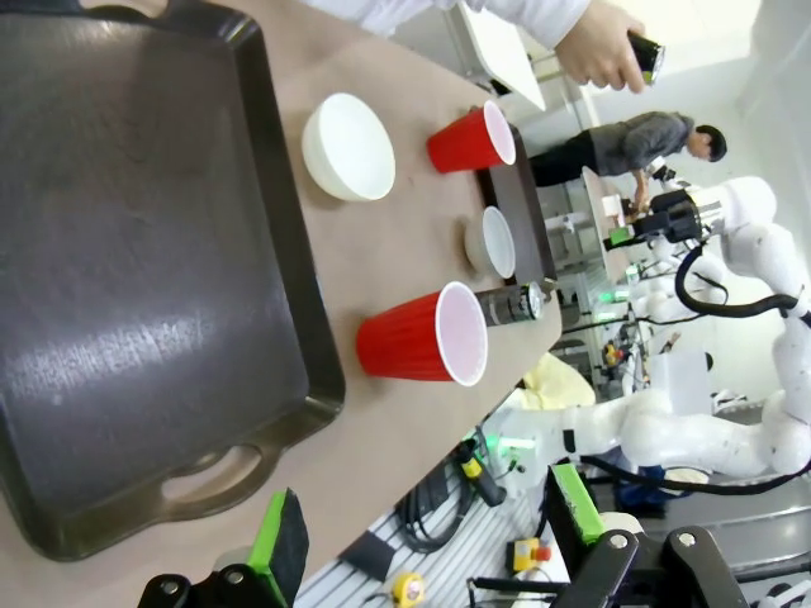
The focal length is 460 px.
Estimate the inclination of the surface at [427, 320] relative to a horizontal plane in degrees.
about 79 degrees

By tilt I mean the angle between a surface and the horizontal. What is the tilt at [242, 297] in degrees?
about 2 degrees

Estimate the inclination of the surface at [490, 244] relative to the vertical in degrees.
about 86 degrees

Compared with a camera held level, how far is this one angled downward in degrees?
about 33 degrees

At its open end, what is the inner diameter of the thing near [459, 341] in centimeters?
about 8.7 cm

